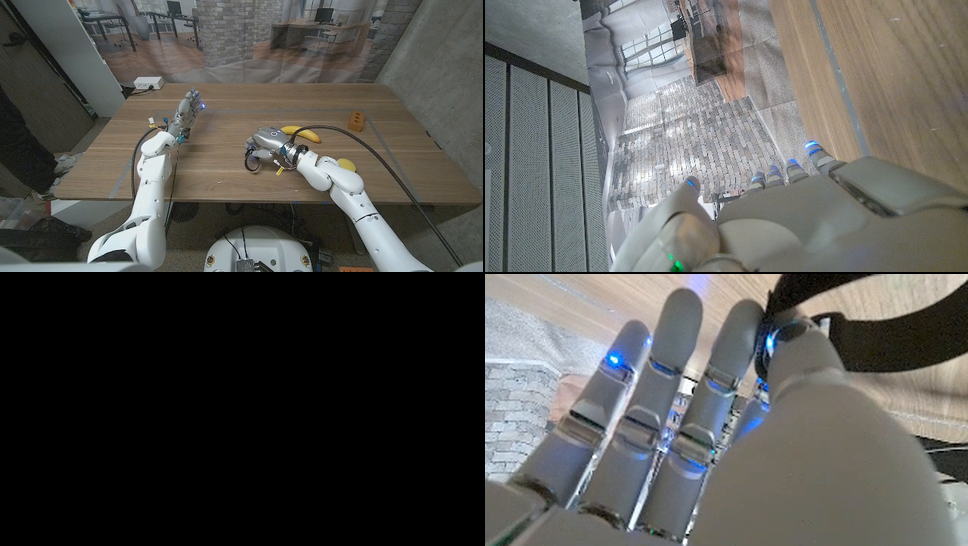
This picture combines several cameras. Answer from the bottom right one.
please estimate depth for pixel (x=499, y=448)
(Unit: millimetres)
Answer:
The camera is 615 mm from pixel (x=499, y=448).
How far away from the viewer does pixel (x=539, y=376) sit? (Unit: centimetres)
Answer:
Depth: 66 cm.
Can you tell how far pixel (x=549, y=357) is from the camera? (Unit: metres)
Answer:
Close to 0.66 m.
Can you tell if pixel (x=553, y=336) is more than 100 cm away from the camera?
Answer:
No
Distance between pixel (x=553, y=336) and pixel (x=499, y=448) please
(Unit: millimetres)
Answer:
Just about 224 mm.
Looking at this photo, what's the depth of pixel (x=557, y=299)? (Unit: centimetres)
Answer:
42 cm from the camera.
